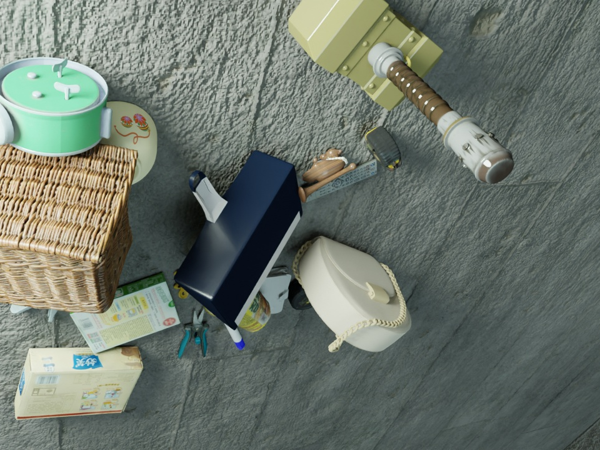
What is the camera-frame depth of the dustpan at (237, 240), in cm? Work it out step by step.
Edge pixels: (288, 162), (202, 306)
Physical span across the line of sight ≈ 24.9 cm
Span in pixels = √((288 - 202)² + (306 - 162)²) = 168 px
Focal length ≈ 570 px
Distance from the camera = focal length · physical span / span in pixels = 570 · 24.9 / 168 = 84.5 cm
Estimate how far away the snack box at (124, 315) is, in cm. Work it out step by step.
Edge pixels: (79, 330), (172, 297)
Physical span across the line of sight ≈ 17.4 cm
Span in pixels = √((172 - 79)² + (330 - 297)²) = 99 px
Distance from the camera = focal length · physical span / span in pixels = 570 · 17.4 / 99 = 100.2 cm
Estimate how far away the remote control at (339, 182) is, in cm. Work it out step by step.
Edge pixels: (306, 197), (377, 165)
Physical span across the line of sight ≈ 12.9 cm
Span in pixels = √((377 - 306)² + (197 - 165)²) = 78 px
Distance from the camera = focal length · physical span / span in pixels = 570 · 12.9 / 78 = 94.3 cm
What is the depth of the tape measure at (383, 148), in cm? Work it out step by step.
Edge pixels: (370, 129), (397, 167)
Physical span across the line of sight ≈ 7.3 cm
Span in pixels = √((397 - 370)² + (167 - 129)²) = 47 px
Distance from the camera = focal length · physical span / span in pixels = 570 · 7.3 / 47 = 88.5 cm
